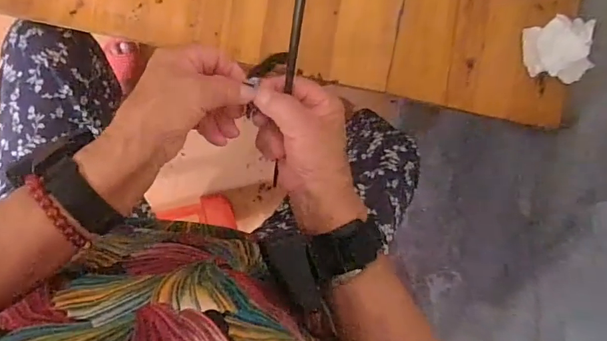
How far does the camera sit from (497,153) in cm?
77.2

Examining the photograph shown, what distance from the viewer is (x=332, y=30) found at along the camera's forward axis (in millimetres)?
566

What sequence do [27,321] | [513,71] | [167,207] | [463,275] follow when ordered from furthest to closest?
[167,207], [463,275], [513,71], [27,321]

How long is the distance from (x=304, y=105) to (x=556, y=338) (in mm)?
483

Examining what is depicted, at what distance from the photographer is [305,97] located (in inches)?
14.77

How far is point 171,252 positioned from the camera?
1.257 feet

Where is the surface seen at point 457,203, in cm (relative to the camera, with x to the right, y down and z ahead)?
(26.9, 5.8, 84.9)

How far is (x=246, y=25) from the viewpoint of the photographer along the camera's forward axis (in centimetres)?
53.8

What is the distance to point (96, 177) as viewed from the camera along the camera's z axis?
0.291 m

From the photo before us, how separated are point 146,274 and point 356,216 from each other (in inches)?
6.73

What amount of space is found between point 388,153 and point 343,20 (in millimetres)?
176

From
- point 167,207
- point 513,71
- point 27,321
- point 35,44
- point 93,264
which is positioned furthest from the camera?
point 167,207

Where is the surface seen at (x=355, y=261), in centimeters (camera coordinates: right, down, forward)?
(3.9, 7.2, 36.7)

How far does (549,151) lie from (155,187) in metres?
0.732

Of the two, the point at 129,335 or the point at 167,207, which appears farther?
the point at 167,207

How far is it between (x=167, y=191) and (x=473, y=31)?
2.203 feet

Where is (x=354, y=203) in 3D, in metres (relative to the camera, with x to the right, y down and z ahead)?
(0.040, 0.026, 0.374)

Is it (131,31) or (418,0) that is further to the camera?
(418,0)

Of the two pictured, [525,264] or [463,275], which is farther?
[463,275]

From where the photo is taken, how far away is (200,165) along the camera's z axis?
0.977m

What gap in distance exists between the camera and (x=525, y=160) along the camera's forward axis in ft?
2.349

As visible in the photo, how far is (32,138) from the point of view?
446 millimetres

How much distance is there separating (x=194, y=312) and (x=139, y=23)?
1.183ft
